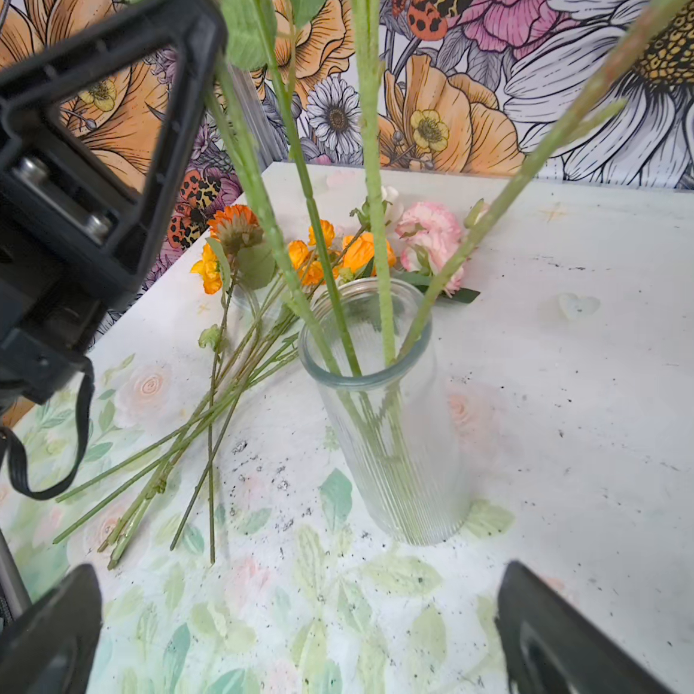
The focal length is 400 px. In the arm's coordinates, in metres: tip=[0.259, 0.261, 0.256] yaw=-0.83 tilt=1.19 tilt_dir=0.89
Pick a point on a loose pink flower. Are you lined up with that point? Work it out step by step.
Loose pink flower: at (431, 237)
Spot straight below the gripper: (426, 669)
Gap right in the picture: about 0.084 m
Gap up in the picture: about 0.335 m
Picture right, in the arm's axes = (cos(yaw), sin(yaw)) = (cos(-0.83), sin(-0.83)) = (0.675, -0.738)
Picture up, in the arm's axes = (-sin(yaw), cos(yaw)) = (0.738, 0.675)
Move = gap right * picture right + gap up * picture up = 0.084 * (0.675, -0.738) + 0.335 * (0.738, 0.675) = (0.304, 0.164) m
Target = tip + move = (0.259, 0.261) + (0.304, 0.164) = (0.563, 0.425) m
Length of the move = sqrt(0.304^2 + 0.164^2) = 0.345 m
Lined up (within 0.02 m)? 0.345 >= 0.02, so no
